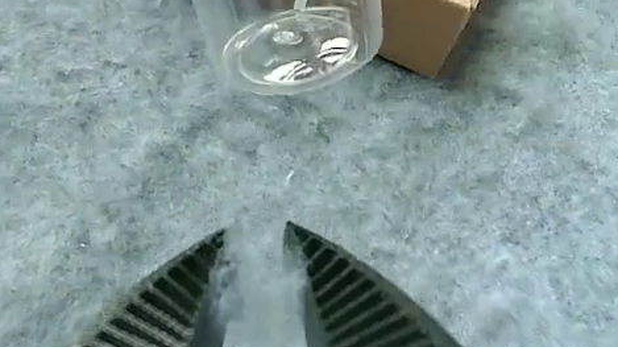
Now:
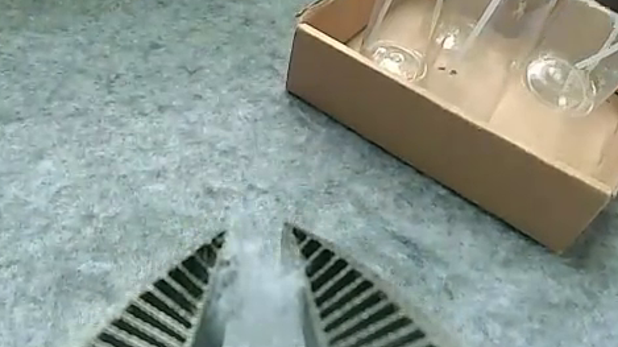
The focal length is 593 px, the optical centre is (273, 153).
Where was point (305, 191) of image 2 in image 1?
[166, 59]
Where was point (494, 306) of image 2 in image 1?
[370, 142]
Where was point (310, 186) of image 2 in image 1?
[171, 52]
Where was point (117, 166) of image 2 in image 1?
out of view
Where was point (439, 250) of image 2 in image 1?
[313, 96]
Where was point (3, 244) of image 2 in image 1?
out of view
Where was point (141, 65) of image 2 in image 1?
out of view
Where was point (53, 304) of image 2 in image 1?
out of view
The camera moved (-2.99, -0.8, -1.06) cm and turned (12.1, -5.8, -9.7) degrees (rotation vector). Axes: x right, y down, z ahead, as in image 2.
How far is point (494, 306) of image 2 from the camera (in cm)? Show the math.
Same point in image 1: (370, 142)
Lens distortion: small
Without the rotation = (370, 142) rotated by (-12.1, 5.8, 9.7) degrees = (425, 292)
Disparity in x = 425 - 494 = -69 px
Pixels from centre = 425 - 273 = 152 px
Depth = (focal length * move right - pixels from centre * move ahead) / disparity = (593 * (-2.99) - 152 * (-1.06)) / (-69) = (-1773.07 - (-161.12)) / (-69) = -1611.95 / (-69) = 23.4 cm
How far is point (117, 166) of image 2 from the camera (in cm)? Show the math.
Same point in image 1: out of view, so can't triangulate
Depth: about 25.9 cm
